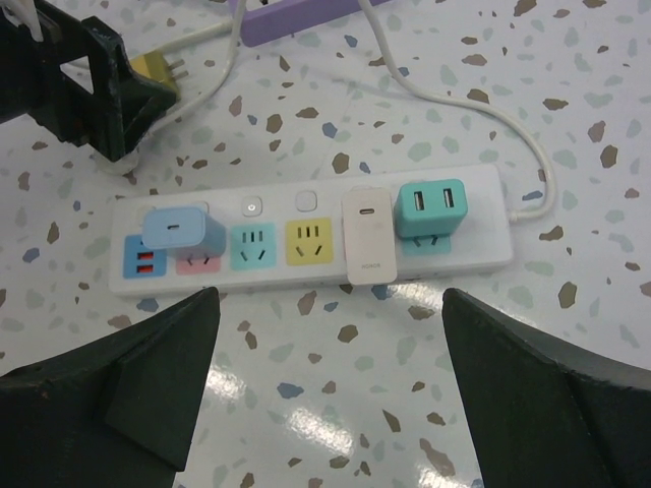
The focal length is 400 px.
To move the view from the white power strip at (305, 239) over to the teal adapter at (432, 208), should the camera pan left or right? Right
Suppose the robot is aiming for the blue adapter at (183, 232) but is positioned above the white adapter at (368, 236) by mistake. To fix this, should it move right or left? Left
Which side should I shove the teal adapter at (432, 208) from, right or left, so it slides out of the frame across the more distant side edge? Right
Scanning the image left to right, which of the blue adapter at (183, 232) or the white power strip at (305, 239) would the arm reach last? The white power strip
